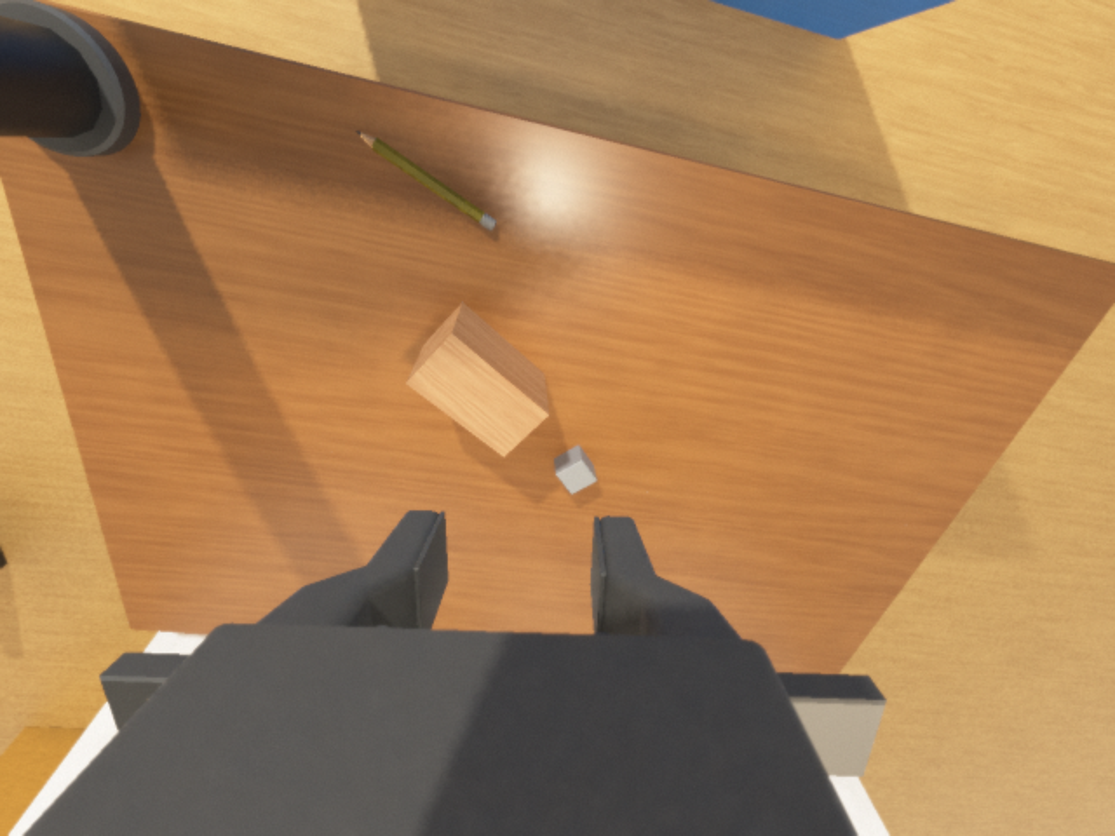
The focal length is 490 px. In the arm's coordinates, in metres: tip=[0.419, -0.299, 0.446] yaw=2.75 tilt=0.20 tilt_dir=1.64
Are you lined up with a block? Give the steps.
Block: pixel (481, 380)
Where the gripper would land: (517, 267)
Offset right in the picture ≈ -0.028 m
Offset up in the picture ≈ -0.070 m
Picture right, in the arm's axes = (cos(yaw), sin(yaw)) = (cos(2.75), sin(2.75)) = (-0.924, 0.382)
Picture up, in the arm's axes = (-sin(yaw), cos(yaw)) = (-0.382, -0.924)
Move = offset right × picture right + offset up × picture up = -0.028 × (-0.924, 0.382) + (-0.070) × (-0.382, -0.924) = (0.053, 0.054) m
New position = tip + move = (0.419, -0.299) + (0.053, 0.054) = (0.472, -0.245) m
Distance to move = √(0.053² + 0.054²) = 0.076 m
Lined up (within 0.02 m)? 0.076 ≥ 0.02, so no
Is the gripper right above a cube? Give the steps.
Cube: pixel (575, 469)
Where the gripper would land: (517, 267)
Offset right in the picture ≈ 0.058 m
Offset up in the picture ≈ -0.195 m
Picture right, in the arm's axes = (cos(yaw), sin(yaw)) = (cos(2.75), sin(2.75)) = (-0.924, 0.382)
Picture up, in the arm's axes = (-sin(yaw), cos(yaw)) = (-0.382, -0.924)
Move = offset right × picture right + offset up × picture up = 0.058 × (-0.924, 0.382) + (-0.195) × (-0.382, -0.924) = (0.021, 0.202) m
New position = tip + move = (0.419, -0.299) + (0.021, 0.202) = (0.440, -0.097) m
Distance to move = √(0.021² + 0.202²) = 0.203 m
Lined up (within 0.02 m)? 0.203 ≥ 0.02, so no
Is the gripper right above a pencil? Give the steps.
Pencil: pixel (429, 182)
Where the gripper would land: (517, 267)
Offset right in the picture ≈ -0.069 m
Offset up in the picture ≈ 0.067 m
Picture right, in the arm's axes = (cos(yaw), sin(yaw)) = (cos(2.75), sin(2.75)) = (-0.924, 0.382)
Picture up, in the arm's axes = (-sin(yaw), cos(yaw)) = (-0.382, -0.924)
Move = offset right × picture right + offset up × picture up = -0.069 × (-0.924, 0.382) + 0.067 × (-0.382, -0.924) = (0.038, -0.088) m
New position = tip + move = (0.419, -0.299) + (0.038, -0.088) = (0.457, -0.387) m
Distance to move = √(0.038² + (-0.088)²) = 0.096 m
Lined up (within 0.02 m)? 0.096 ≥ 0.02, so no
